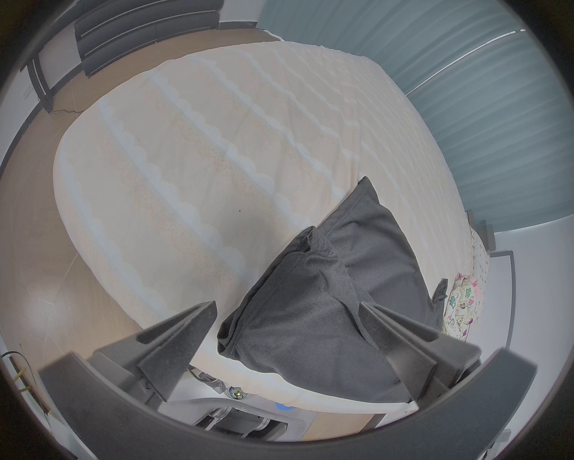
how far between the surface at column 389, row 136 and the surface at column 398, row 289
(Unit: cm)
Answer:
roughly 36.2 cm
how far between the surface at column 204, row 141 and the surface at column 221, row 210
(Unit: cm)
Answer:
roughly 8.0 cm
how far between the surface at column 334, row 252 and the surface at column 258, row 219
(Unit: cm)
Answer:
roughly 9.6 cm
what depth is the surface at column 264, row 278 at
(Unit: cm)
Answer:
Around 14.6 cm.
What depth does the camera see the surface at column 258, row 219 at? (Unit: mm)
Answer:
Approximately 153 mm.
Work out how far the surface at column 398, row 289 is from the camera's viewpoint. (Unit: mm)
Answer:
224 mm from the camera.
